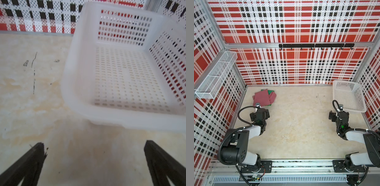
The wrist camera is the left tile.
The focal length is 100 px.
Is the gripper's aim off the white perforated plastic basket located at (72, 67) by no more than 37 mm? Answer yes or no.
no
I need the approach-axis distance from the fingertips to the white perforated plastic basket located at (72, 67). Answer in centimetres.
I'd say 6.4 cm.
